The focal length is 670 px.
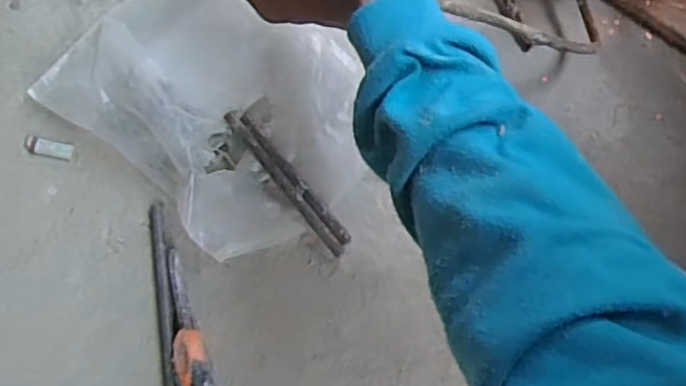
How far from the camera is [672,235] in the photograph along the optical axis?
449 mm

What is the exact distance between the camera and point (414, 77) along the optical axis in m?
0.300

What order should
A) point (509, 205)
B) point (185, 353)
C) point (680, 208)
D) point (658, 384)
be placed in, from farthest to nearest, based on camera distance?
point (680, 208), point (185, 353), point (509, 205), point (658, 384)

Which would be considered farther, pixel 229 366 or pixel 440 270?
pixel 229 366

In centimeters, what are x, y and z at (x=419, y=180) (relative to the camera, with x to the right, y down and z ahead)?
(3.3, -0.6, 28.6)

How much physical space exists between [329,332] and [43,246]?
196 mm

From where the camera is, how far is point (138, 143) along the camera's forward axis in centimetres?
43.3

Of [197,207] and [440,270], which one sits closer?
[440,270]

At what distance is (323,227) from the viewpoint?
0.440 m

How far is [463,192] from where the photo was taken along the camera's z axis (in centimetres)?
26.7

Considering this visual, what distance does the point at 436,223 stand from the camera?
0.893ft

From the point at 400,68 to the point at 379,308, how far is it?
7.53 inches

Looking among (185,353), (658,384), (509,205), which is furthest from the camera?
(185,353)

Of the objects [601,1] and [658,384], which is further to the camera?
[601,1]

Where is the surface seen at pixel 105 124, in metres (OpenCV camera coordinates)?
(-0.152, -0.044, 0.428)

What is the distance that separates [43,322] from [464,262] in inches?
11.89

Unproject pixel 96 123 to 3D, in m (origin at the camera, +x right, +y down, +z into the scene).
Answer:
(-0.158, -0.044, 0.428)

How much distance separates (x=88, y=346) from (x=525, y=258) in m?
0.305

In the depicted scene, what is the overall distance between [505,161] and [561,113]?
215 mm

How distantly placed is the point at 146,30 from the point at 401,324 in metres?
0.257

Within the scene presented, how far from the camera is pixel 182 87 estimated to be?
0.449m

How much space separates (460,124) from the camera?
282 mm

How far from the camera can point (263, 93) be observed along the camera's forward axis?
0.457 meters
